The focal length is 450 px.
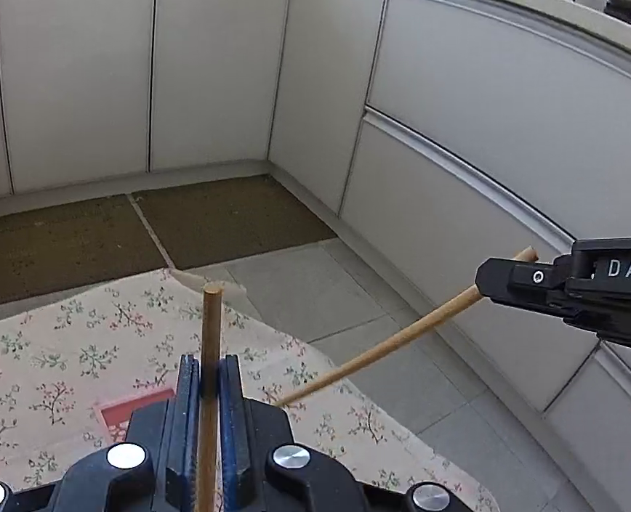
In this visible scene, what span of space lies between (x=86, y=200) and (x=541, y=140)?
1.187 metres

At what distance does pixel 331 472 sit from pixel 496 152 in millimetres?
843

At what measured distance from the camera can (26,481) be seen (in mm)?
333

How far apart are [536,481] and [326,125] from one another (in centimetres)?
101.7

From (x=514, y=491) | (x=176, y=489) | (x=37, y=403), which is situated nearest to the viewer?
(x=176, y=489)

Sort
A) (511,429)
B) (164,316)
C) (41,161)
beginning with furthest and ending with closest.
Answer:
(41,161) > (511,429) > (164,316)

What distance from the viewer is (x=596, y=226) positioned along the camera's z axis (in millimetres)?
663

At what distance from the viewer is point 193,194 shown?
1349mm

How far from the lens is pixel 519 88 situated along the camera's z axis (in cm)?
72.2

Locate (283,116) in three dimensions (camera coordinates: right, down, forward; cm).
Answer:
(-8.9, -43.3, 135.2)

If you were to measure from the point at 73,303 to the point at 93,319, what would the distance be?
41mm

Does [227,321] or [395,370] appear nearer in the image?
[227,321]

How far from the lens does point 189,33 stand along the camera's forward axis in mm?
1065

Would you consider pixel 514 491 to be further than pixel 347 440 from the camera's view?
Yes

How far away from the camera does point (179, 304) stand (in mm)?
579

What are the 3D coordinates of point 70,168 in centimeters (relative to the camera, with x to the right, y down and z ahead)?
(-66.5, -24.9, 108.6)

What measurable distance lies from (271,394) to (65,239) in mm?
830

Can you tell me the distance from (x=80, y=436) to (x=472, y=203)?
800 millimetres

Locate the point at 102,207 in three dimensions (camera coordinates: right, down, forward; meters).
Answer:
(-0.613, -0.145, 1.193)

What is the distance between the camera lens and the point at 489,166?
2.706 feet

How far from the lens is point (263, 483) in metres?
0.073

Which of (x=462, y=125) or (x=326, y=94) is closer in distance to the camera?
(x=462, y=125)

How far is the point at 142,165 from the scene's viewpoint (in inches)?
48.25
